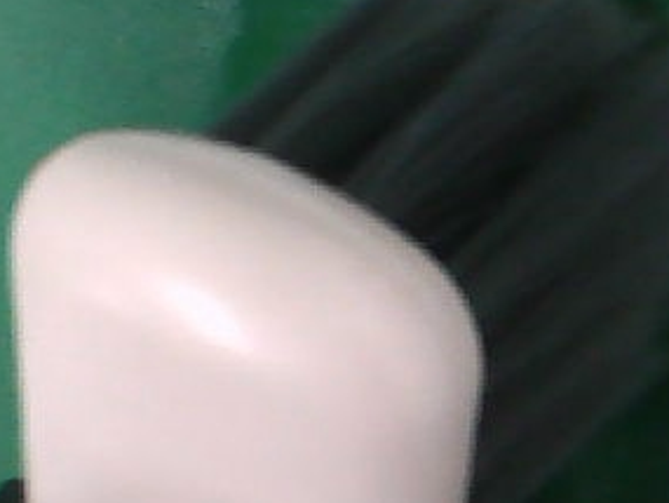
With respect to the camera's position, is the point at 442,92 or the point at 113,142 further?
the point at 442,92

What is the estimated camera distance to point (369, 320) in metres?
0.082

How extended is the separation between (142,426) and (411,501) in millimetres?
21

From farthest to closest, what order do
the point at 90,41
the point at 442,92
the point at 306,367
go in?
the point at 90,41 → the point at 442,92 → the point at 306,367

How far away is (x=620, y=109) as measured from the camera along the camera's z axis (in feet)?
0.389

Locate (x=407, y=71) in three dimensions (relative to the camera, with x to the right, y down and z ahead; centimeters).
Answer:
(0.7, -1.9, 12.2)

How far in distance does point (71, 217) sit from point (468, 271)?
0.165ft

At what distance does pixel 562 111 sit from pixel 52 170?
5.4cm

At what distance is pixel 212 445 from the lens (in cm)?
8.6

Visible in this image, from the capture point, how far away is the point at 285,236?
8.3cm

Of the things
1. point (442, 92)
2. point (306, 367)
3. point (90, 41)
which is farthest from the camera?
point (90, 41)

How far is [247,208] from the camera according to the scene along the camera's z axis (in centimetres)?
8.4

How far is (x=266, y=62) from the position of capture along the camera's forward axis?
0.135 meters

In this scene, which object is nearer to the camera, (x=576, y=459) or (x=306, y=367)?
(x=306, y=367)

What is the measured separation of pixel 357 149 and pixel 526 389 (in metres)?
0.031

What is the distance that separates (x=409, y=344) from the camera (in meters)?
0.082

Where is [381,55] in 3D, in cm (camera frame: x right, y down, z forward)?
(0.5, -2.0, 12.3)

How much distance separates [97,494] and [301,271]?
0.027 meters

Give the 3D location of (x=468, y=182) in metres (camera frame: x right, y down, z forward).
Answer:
(0.013, -0.007, 0.120)

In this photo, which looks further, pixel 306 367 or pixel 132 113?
pixel 132 113

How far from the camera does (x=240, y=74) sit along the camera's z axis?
0.137 meters

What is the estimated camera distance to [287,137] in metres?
0.130
